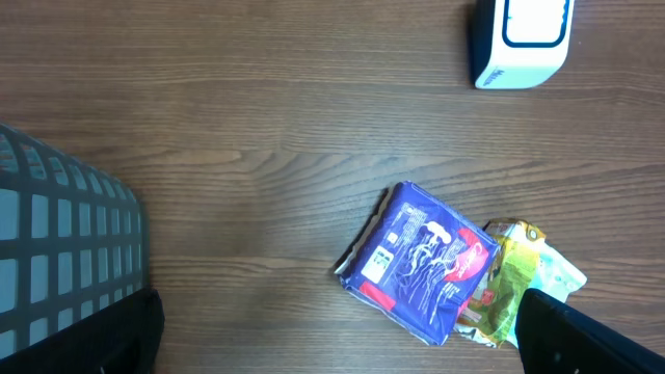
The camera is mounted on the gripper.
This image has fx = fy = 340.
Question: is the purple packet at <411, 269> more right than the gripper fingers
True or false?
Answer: true

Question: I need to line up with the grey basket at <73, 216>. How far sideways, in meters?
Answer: I'd say 0.182 meters left.

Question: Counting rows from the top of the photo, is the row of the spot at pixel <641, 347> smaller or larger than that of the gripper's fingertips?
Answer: The row number is larger for the spot at pixel <641, 347>.

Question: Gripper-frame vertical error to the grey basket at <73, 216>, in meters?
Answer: You'd move 0.048 meters down.

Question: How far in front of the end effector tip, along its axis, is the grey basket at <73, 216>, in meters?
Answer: 0.129 meters forward.

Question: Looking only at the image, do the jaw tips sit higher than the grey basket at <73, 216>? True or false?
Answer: False.

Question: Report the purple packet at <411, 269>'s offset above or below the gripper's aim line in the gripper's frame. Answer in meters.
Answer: You'd move 0.151 meters down.

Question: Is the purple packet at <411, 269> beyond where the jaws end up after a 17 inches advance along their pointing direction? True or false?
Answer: false

